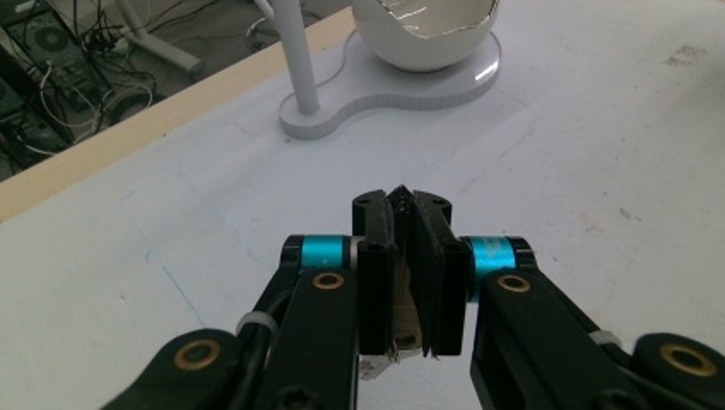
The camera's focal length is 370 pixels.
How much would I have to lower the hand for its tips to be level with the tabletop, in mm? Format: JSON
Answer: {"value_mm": 145}
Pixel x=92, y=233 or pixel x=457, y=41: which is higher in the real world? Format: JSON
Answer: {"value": "pixel x=457, y=41"}
